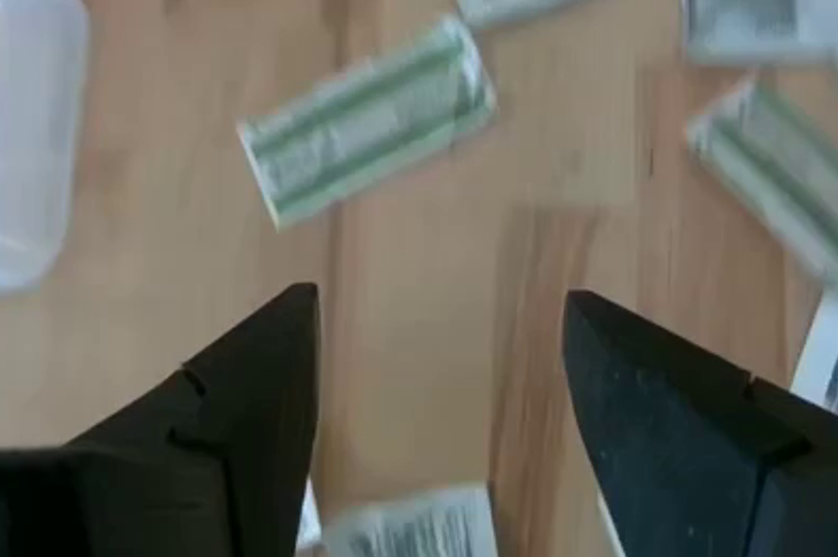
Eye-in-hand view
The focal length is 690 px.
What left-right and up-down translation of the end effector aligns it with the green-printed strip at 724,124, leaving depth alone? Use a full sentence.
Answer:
Lining up the fingers on the green-printed strip at 724,124 means moving them 9.7 centimetres right and 0.3 centimetres up.
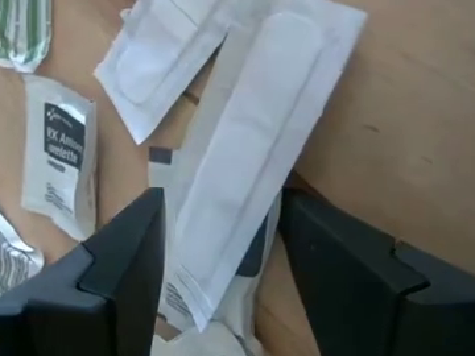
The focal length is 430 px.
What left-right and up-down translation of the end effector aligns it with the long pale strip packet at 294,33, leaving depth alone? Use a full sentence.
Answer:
Lining up the fingers on the long pale strip packet at 294,33 means moving them 1.3 centimetres right and 4.3 centimetres up.
